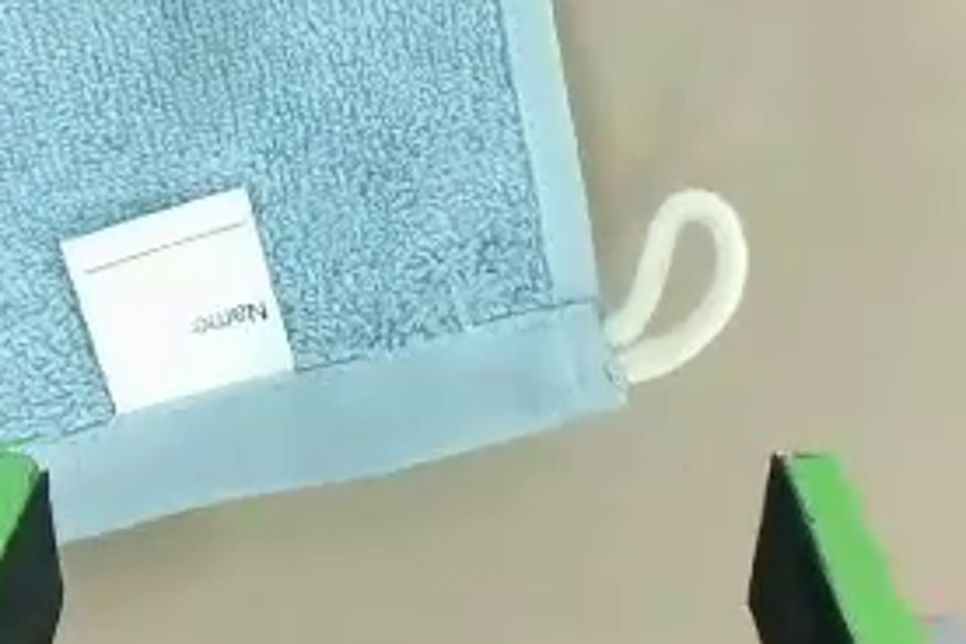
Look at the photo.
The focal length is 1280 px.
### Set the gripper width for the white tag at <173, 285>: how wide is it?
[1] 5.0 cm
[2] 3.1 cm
[2]

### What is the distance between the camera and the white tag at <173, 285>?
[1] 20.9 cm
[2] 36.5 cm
[1]

